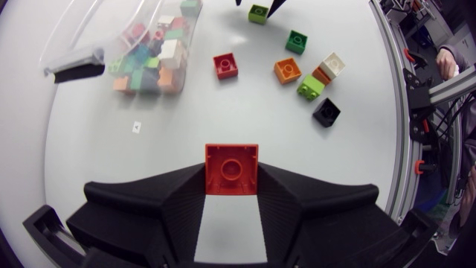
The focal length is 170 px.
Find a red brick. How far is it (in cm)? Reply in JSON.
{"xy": [231, 167], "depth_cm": 10.0}
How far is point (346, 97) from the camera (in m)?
0.243
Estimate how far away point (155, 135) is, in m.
0.247
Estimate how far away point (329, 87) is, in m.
0.248
